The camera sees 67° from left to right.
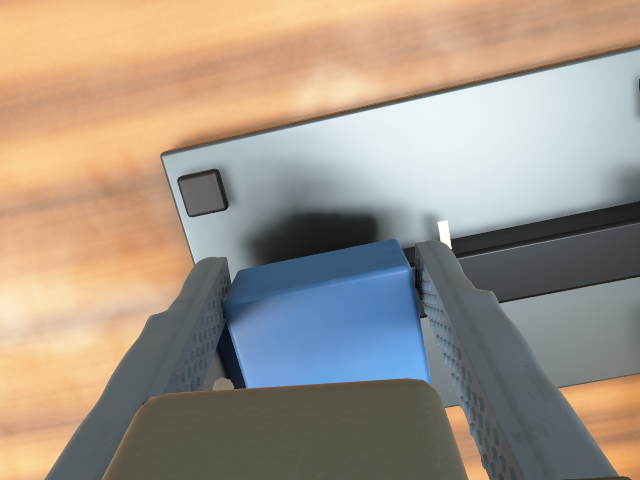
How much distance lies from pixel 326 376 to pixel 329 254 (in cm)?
4.2

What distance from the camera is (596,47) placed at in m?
0.20

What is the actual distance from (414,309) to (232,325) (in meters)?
0.06

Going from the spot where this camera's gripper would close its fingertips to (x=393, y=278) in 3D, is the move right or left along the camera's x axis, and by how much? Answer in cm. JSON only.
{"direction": "right", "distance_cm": 2.1}

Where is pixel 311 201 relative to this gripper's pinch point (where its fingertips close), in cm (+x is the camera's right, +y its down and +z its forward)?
(-0.4, -2.7, 3.9)

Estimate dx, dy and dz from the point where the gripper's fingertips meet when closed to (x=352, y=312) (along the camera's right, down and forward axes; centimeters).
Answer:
(0.9, 1.2, -2.0)

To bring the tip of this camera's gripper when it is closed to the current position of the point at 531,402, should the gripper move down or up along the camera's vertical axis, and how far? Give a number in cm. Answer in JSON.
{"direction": "down", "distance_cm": 1.9}

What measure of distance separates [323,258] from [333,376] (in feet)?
0.13

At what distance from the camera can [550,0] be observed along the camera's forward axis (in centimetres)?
19.6

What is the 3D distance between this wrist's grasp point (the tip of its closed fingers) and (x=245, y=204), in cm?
5.8

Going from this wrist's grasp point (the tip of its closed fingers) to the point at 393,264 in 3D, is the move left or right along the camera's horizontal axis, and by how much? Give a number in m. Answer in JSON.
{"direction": "right", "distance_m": 0.022}

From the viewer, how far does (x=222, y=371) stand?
0.548ft

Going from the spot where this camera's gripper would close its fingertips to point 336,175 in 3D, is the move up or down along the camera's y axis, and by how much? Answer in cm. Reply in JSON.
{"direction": "up", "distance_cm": 3.8}

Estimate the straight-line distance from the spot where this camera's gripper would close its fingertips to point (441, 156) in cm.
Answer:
7.5

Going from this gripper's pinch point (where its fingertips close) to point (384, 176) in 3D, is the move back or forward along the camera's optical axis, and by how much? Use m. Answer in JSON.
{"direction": "forward", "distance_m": 0.035}

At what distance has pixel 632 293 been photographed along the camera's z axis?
0.713ft

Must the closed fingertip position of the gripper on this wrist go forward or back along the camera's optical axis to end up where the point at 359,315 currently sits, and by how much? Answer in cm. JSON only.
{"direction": "back", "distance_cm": 1.9}

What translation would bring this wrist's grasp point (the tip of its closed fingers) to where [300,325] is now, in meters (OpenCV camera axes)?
(-0.007, 0.016, -0.018)

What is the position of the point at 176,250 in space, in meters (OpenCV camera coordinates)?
(-0.069, 0.005, 0.230)

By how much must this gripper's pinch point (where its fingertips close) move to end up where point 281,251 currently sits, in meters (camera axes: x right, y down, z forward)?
(-0.018, -0.006, 0.045)
